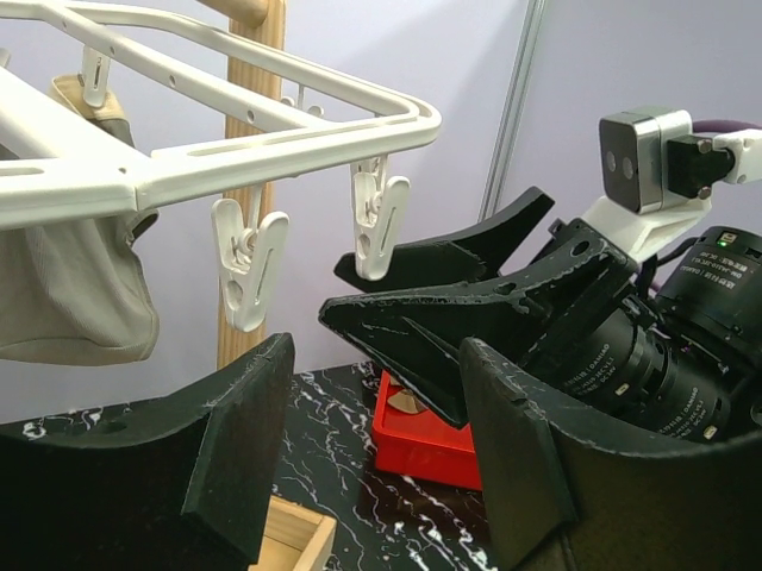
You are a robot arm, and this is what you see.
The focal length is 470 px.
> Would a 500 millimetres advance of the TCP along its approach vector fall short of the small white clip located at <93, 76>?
No.
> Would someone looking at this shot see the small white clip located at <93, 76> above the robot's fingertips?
Yes.
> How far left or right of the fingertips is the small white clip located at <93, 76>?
Left 8.8 inches.
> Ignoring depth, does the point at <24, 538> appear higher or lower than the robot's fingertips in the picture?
Lower.
